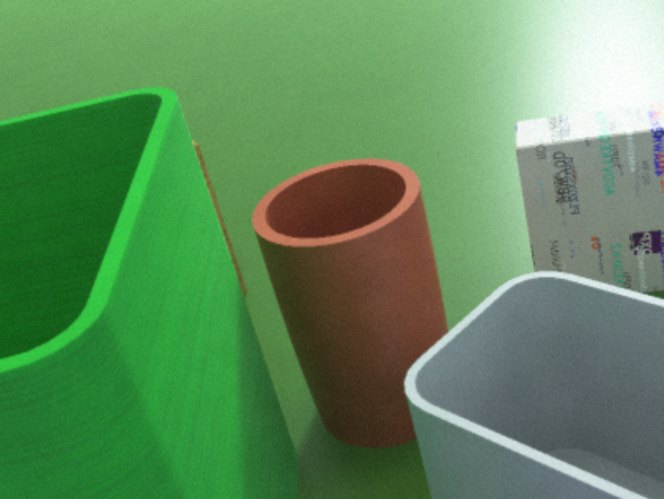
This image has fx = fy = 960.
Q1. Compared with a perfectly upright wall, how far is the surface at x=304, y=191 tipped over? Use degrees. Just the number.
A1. 0

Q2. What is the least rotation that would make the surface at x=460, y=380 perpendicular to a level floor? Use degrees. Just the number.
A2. 0

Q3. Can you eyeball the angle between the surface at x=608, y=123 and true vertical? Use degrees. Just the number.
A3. 90

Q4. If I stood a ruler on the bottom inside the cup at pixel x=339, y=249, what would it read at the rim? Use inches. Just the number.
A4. 3.7

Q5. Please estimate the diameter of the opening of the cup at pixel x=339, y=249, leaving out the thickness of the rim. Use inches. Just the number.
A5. 2.1

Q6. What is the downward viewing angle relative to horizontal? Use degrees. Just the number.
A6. 30

